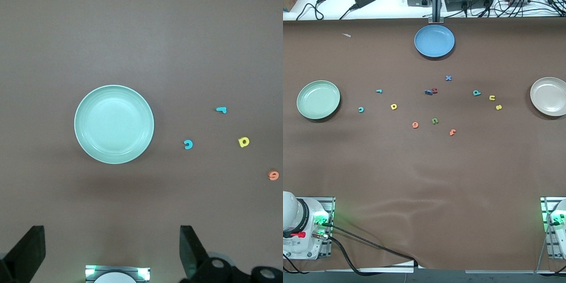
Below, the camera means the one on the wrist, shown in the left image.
Which is farther out, the green plate at (113, 124) or the point at (232, 274)?
The green plate at (113, 124).
Which is farther out, the point at (79, 104) or the point at (199, 262)?
The point at (79, 104).
Which is farther out, the point at (125, 243) or the point at (191, 44)?
The point at (125, 243).
Let me know whether the point at (68, 150) is farther from the camera than 1.2m.
No.
